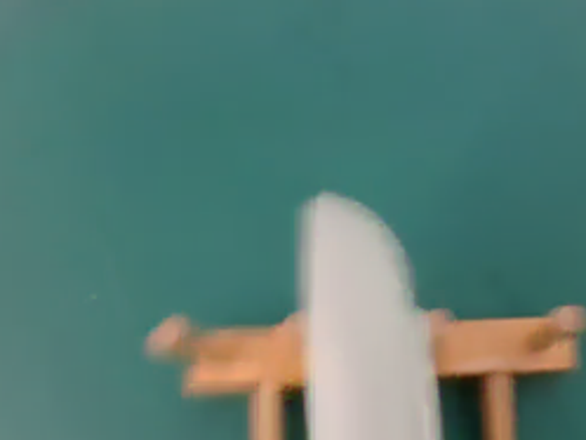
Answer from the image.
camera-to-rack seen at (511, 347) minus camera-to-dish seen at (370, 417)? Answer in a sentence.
The depth of the rack seen at (511, 347) exceeds that of the dish seen at (370, 417) by 0.197 m.
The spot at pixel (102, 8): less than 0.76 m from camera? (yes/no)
Yes.
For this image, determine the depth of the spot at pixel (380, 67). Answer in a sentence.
The distance between the lens and the spot at pixel (380, 67) is 0.479 m.
